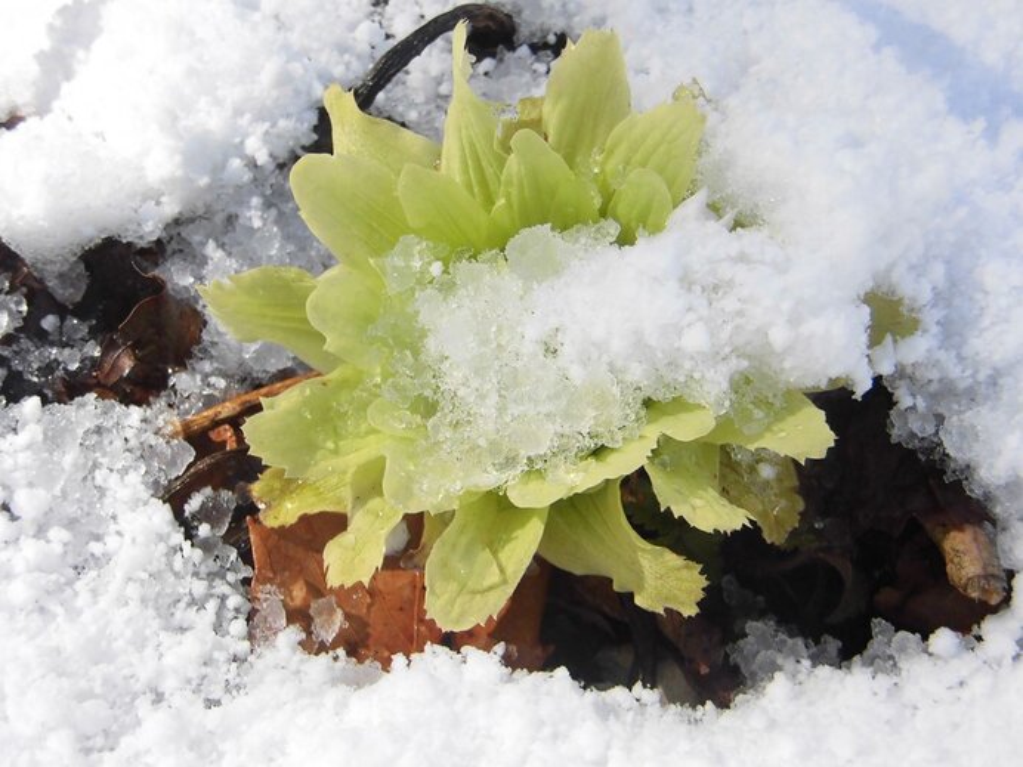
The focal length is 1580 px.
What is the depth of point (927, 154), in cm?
23.7
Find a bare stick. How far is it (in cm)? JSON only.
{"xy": [232, 408], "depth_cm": 26.1}
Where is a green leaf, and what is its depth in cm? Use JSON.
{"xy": [614, 457], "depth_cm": 20.8}
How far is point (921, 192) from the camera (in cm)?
23.3
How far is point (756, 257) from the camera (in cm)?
21.3
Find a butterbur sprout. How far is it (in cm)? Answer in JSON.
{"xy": [393, 376], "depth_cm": 21.9}
